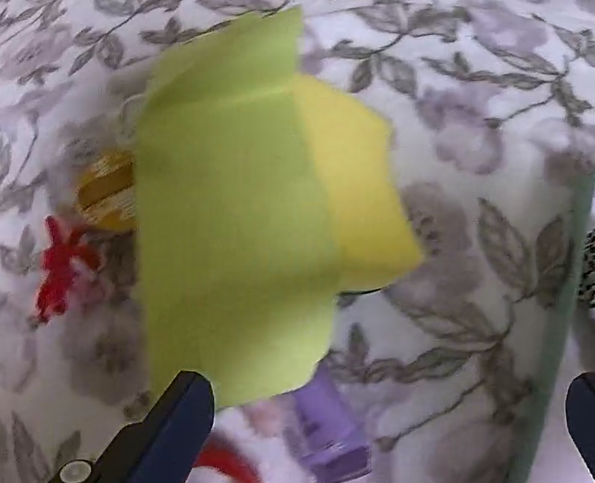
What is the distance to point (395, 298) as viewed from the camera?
22.8 cm

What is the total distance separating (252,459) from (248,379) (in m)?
0.096

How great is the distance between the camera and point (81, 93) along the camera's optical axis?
0.274 m

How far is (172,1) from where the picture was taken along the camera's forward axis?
31.6 cm

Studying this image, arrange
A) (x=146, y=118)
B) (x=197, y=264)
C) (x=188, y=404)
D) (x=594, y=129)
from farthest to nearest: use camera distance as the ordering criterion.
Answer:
(x=594, y=129) → (x=146, y=118) → (x=197, y=264) → (x=188, y=404)

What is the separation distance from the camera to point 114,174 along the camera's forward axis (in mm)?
243

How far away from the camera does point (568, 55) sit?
27.0cm

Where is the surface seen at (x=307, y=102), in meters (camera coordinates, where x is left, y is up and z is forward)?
(-0.003, 0.060, 0.194)

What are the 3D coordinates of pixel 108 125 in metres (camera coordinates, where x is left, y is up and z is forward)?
(0.127, 0.075, 0.277)

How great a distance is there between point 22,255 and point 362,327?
21.2cm

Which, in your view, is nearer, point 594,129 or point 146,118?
point 146,118

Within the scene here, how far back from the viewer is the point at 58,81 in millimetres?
297

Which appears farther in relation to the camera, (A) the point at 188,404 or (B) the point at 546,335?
(B) the point at 546,335

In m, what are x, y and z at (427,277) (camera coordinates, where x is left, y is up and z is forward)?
(-0.067, -0.019, 0.230)

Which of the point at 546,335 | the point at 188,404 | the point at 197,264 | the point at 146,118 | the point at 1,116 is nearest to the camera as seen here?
the point at 188,404

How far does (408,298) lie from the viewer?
22.7 centimetres

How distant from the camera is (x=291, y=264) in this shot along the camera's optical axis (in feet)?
0.491

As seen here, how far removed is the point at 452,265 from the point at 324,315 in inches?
4.09

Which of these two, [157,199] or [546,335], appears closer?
[157,199]

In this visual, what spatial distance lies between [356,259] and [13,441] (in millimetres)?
227

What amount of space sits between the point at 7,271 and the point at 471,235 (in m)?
0.282

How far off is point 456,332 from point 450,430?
0.165 ft

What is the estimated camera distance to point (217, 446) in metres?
0.209
